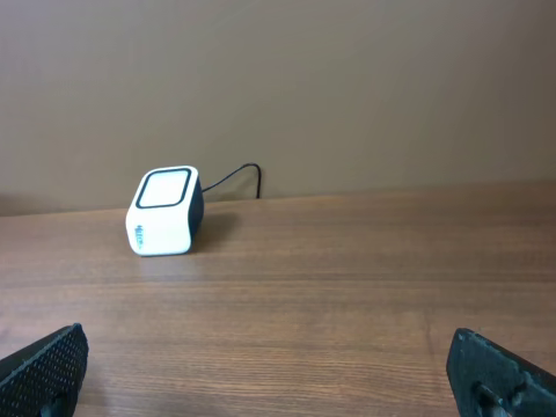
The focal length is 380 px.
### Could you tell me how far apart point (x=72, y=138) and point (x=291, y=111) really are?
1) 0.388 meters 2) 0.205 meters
1)

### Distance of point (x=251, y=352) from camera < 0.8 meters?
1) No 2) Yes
2)

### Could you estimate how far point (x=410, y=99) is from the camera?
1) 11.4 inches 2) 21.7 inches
2)

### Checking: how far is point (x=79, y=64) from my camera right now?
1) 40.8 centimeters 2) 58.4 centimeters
2)

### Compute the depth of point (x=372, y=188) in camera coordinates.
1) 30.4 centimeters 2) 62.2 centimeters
2)

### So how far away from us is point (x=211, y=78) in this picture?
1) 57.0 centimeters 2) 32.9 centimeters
1)

